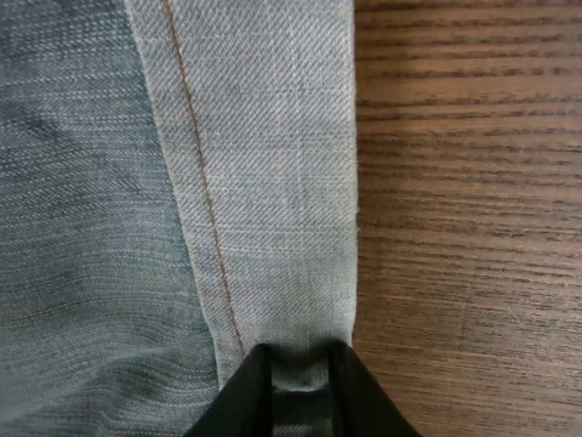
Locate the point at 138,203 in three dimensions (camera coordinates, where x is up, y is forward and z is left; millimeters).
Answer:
(3, 89, 34)

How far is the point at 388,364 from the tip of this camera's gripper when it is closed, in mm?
22

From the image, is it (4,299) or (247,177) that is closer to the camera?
(247,177)

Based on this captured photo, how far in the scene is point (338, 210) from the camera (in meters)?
0.082

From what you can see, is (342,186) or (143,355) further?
(143,355)

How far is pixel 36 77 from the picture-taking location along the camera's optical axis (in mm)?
80

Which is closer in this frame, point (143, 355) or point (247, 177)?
point (247, 177)

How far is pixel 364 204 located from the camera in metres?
0.084

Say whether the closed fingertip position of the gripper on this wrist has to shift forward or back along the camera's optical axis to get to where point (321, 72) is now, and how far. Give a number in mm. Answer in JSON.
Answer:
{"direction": "back", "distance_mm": 24}

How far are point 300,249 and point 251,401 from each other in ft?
0.106

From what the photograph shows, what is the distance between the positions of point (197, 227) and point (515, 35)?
0.073 metres

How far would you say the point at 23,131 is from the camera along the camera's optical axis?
8.6 centimetres

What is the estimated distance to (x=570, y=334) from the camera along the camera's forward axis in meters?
0.088

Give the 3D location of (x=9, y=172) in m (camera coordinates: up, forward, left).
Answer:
(0.010, 0.090, 0.063)

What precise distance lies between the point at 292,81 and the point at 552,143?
5.1 cm

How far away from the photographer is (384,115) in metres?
0.076

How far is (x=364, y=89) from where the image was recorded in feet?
0.245

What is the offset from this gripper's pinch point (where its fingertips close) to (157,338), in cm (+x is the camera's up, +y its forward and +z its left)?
(0.3, 1.2, 4.0)

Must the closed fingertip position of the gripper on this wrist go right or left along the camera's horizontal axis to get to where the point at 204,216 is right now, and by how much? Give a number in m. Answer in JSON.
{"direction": "left", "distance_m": 0.023}

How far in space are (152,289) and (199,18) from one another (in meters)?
0.063

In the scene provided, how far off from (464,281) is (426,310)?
0.011 metres

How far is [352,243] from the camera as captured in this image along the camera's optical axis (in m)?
0.085

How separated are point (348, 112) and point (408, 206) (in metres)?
0.024

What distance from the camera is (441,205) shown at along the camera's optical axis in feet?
0.266

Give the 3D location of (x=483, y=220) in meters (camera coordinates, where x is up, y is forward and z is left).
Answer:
(0.000, 0.081, -0.041)
